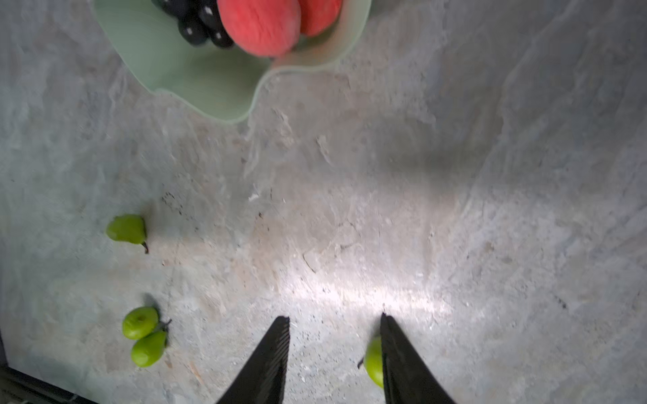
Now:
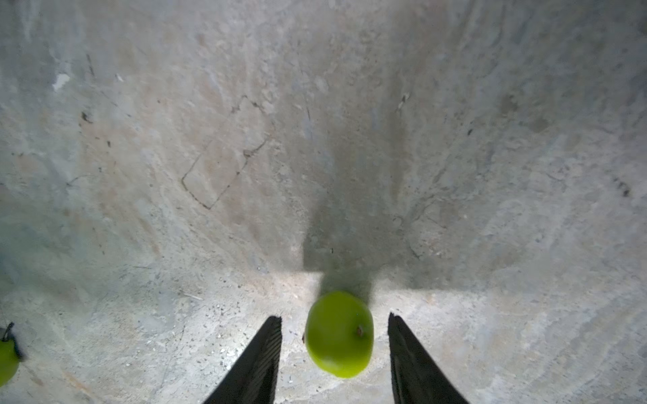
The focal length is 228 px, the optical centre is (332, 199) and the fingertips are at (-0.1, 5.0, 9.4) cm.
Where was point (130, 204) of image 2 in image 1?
[270, 262]
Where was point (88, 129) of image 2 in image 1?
[259, 220]
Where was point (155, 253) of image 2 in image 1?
[276, 292]
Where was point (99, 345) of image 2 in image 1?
[221, 345]
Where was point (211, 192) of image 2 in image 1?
[318, 263]
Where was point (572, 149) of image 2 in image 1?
[527, 276]
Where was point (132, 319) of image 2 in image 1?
[248, 331]
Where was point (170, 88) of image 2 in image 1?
[308, 209]
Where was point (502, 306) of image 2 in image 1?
[493, 367]
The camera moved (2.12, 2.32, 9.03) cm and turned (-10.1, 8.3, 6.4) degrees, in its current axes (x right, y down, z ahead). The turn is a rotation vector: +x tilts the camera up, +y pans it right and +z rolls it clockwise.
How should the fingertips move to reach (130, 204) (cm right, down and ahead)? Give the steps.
Same point in image 1: (270, 262)
Lens distortion: small
With the camera's turn undone = (270, 262) rotated by (10.1, -8.3, -6.4) degrees = (241, 231)
Shift in x = 241 − 130 = 111 px
Pixels from centre = 241 − 332 = -91 px
Depth = (focal length × move right − pixels from centre × move ahead) ÷ shift = (228 × 2.12 − (-91) × 9.03) ÷ 111 = (483.36 − (-821.73)) ÷ 111 = 1305.09 ÷ 111 = 11.8 cm
Right of the camera = (x − centre x) × depth ÷ focal length = (130 − 332) × 11.8 ÷ 228 = -10.5 cm
Down from the camera = (y − centre y) × depth ÷ focal length = (204 − 199) × 11.8 ÷ 228 = 0.3 cm
From the fingertips = (right, down, depth) − fingertips = (-10.5, 0.3, 11.8) − (-0.1, 5.0, 9.4) = (-10.4, -4.7, 2.4) cm
Between the fingers? no
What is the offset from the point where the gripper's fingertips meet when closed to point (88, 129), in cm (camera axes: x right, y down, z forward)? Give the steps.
Same point in image 1: (259, 220)
Lens distortion: small
With the camera's turn undone = (259, 220) rotated by (10.1, -8.3, -6.4) degrees = (222, 190)
Shift in x = 222 − 88 = 134 px
Pixels from centre = 222 − 332 = -110 px
Depth = (focal length × move right − pixels from centre × move ahead) ÷ shift = (228 × 2.12 − (-110) × 9.03) ÷ 134 = (483.36 − (-993.3)) ÷ 134 = 1476.66 ÷ 134 = 11.0 cm
Right of the camera ≈ -11.8 cm
Down from the camera ≈ -3.2 cm
From the fingertips = (right, down, depth) − fingertips = (-11.8, -3.2, 11.0) − (-0.1, 5.0, 9.4) = (-11.7, -8.2, 1.6) cm
Between the fingers? no
